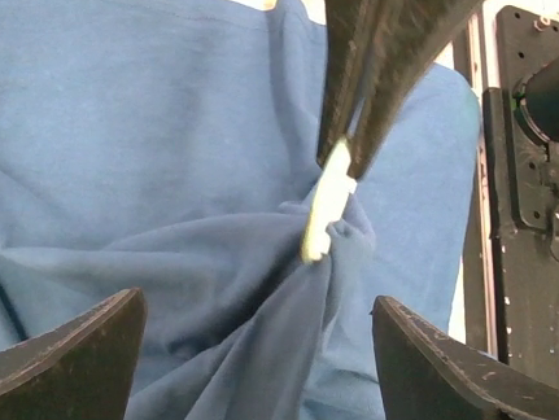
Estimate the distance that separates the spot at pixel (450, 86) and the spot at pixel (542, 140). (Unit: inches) 3.2 in.
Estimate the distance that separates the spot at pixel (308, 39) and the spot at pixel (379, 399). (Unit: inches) 9.5 in.
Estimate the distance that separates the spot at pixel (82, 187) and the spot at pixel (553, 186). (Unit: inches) 13.0 in.
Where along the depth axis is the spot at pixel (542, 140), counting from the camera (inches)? 15.3 in.
